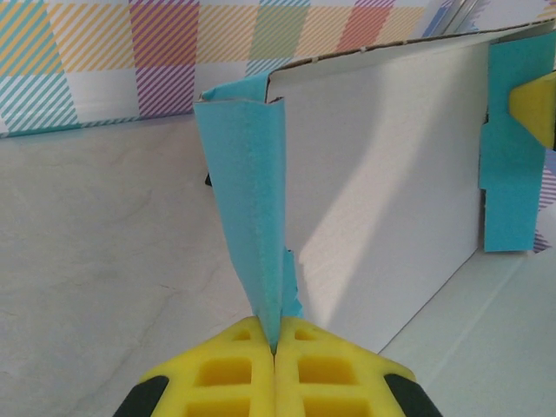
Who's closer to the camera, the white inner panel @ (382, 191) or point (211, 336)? The white inner panel @ (382, 191).
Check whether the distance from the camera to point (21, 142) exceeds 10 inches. Yes.
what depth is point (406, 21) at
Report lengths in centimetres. 63.7 centimetres.
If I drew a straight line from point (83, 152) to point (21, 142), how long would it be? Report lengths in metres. 0.081 metres.
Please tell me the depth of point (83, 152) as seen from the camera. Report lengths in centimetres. 47.3 centimetres.
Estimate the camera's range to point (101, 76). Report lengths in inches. 18.3 inches.
